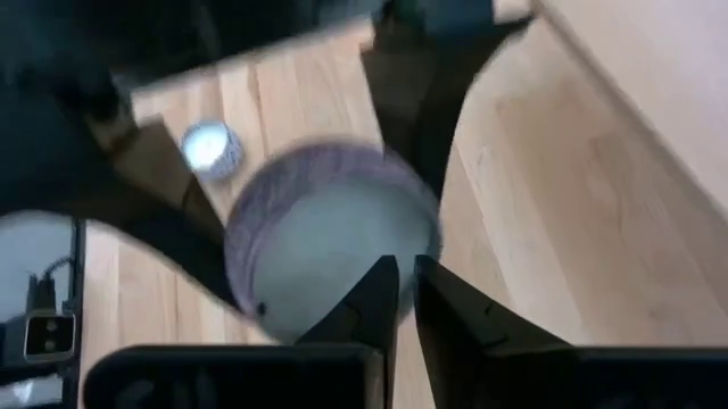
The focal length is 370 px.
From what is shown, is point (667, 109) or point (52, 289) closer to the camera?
point (667, 109)

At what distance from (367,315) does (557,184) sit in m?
0.306

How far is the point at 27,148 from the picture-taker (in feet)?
0.234

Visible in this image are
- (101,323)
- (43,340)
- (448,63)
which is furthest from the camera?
(101,323)

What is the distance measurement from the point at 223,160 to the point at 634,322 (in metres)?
0.385

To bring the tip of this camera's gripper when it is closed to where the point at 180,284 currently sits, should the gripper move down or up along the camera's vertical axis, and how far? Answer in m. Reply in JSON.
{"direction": "down", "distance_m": 0.060}

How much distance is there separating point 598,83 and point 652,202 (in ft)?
0.534

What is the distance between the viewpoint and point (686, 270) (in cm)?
27.9

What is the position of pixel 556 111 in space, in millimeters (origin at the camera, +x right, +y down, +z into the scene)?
(178, -90, 340)

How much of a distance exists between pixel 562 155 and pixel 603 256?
0.093 m

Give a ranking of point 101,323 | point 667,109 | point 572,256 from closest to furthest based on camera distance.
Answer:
point 667,109, point 572,256, point 101,323

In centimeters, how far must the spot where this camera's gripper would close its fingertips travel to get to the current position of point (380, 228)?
1.4

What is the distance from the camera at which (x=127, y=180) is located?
80 mm

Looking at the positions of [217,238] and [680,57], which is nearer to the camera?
[217,238]

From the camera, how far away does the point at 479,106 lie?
35.9cm

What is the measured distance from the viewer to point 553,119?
0.338 meters

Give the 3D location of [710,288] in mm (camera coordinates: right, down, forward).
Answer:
(259, 60, 273)

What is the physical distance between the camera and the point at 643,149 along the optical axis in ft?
1.027

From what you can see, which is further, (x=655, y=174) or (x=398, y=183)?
(x=655, y=174)

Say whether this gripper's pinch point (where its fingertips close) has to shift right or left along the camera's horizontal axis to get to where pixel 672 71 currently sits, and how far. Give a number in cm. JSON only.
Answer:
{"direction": "right", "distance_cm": 14.3}

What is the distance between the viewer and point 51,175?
2.90 inches

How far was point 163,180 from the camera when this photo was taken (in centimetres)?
9.7

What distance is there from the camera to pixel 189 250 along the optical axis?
99 millimetres

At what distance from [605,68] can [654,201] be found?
0.170m

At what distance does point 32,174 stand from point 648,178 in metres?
0.383

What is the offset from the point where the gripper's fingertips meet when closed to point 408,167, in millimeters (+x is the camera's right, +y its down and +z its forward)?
(3, -31, 2)

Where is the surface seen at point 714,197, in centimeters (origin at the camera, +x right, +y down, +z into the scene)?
(15.5, -0.5, 16.2)
